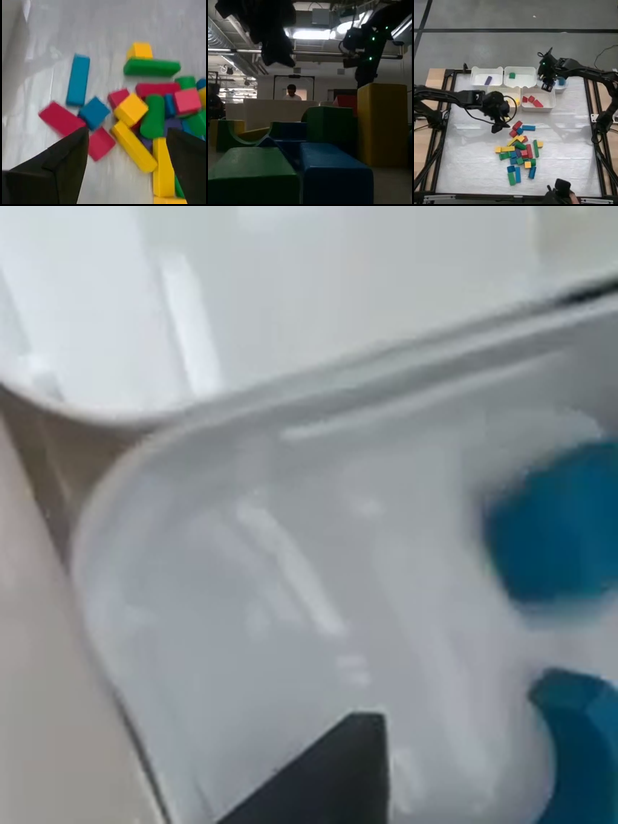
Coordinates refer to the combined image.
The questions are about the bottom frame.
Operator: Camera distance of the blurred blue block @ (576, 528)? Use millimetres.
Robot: From where the picture was taken, the blurred blue block @ (576, 528) is about 212 mm away.
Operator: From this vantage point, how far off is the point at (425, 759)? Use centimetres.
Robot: The estimated depth of the point at (425, 759) from the camera is 21.9 cm.
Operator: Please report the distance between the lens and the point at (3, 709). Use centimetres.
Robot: The z-distance from the camera to the point at (3, 709) is 20.4 cm.
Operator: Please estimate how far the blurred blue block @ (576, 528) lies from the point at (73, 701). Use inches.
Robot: The distance from the blurred blue block @ (576, 528) to the point at (73, 701) is 4.7 in.
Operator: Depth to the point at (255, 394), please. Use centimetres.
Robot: From where the picture was taken, the point at (255, 394) is about 13.9 cm away.
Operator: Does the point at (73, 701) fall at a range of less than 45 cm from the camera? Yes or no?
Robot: yes
